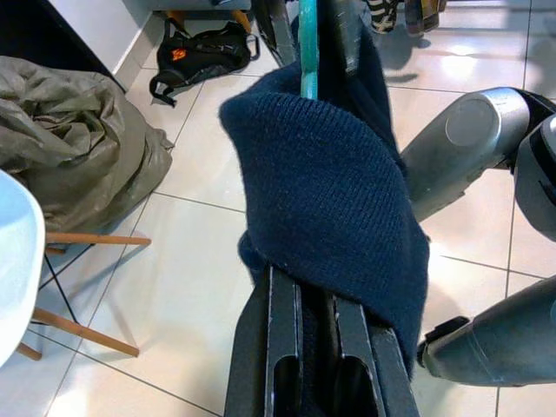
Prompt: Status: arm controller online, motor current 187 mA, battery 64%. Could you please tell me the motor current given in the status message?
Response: 187 mA

Prompt: So how far away from us is point column 294, row 303 in this picture in centimeters?
Response: 7.3 centimetres or so.

Prompt: 6 centimetres: is the teal bar at column 307, row 48 farther than that from the camera? Answer yes or no.
Response: yes

Prompt: Camera distance of the navy garment at column 334, row 195 in centimeters?
Response: Looks like 7.9 centimetres.

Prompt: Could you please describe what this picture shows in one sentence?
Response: A robot's wrist camera looks down at a dark blue knitted fabric item in front of black gripper fingers, with grey robotic arm parts on the right and a pale tiled floor below.

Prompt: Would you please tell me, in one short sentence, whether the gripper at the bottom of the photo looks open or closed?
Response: The fabric covers the fingertips, so it is hard to tell whether the gripper is fully open or closed.

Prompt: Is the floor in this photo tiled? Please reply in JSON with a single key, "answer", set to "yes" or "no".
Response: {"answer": "yes"}

Prompt: Distance, the teal bar at column 307, row 48 to the navy garment at column 334, row 195 in centimeters?
Response: 4.5 centimetres

